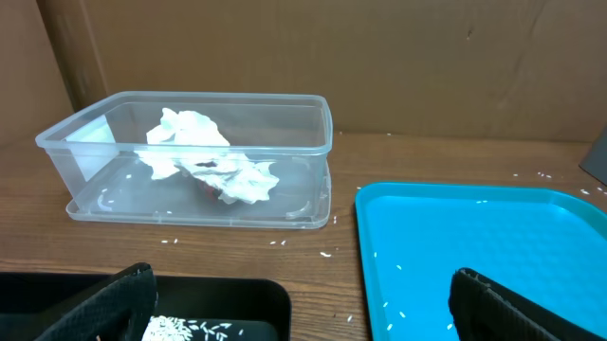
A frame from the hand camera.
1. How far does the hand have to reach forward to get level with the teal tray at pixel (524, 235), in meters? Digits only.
0.219
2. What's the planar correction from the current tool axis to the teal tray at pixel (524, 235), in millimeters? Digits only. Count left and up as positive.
-258, -153
